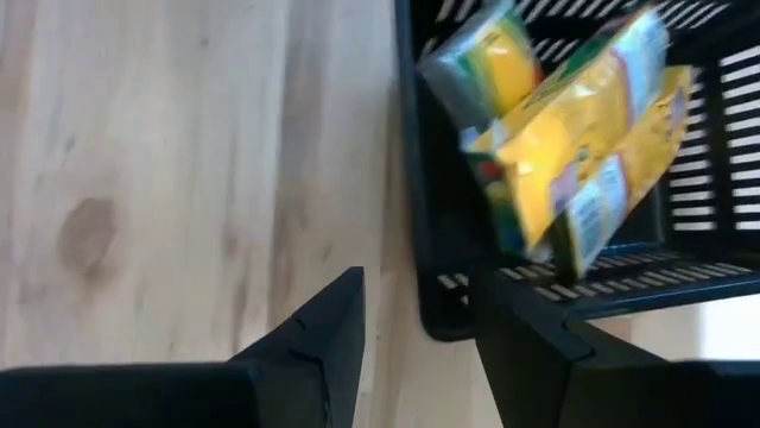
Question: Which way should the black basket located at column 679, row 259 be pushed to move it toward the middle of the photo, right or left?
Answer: Left.

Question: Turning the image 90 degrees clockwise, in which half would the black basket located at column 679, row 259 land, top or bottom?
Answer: Bottom.

